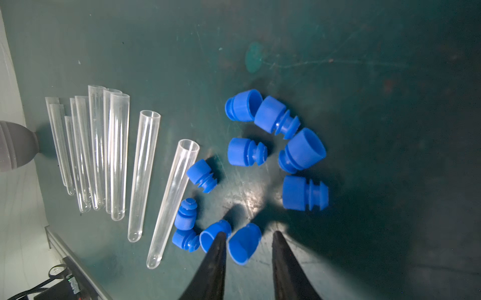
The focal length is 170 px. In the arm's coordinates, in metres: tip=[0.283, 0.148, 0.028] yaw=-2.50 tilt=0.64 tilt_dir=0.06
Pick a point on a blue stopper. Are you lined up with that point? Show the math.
Blue stopper: pixel (304, 150)
Where the gripper would land if lowered vertically: (262, 224)
Gap right in the image: about 0.028 m
Gap up in the image: about 0.051 m
Image right, in the arm's axes = (cos(yaw), sin(yaw)) = (cos(-2.50), sin(-2.50)) = (-0.801, -0.598)
Image up, in the arm's axes = (-sin(yaw), cos(yaw)) = (0.598, -0.801)
Move = gap right * image right + gap up * image up = 0.028 * (-0.801, -0.598) + 0.051 * (0.598, -0.801) = (0.008, -0.058) m
Target = tip + move = (0.283, 0.148) + (0.008, -0.058) = (0.291, 0.090) m
Distance to move = sqrt(0.008^2 + (-0.058)^2) = 0.059 m
Lined up (within 0.02 m)? 0.059 >= 0.02, so no
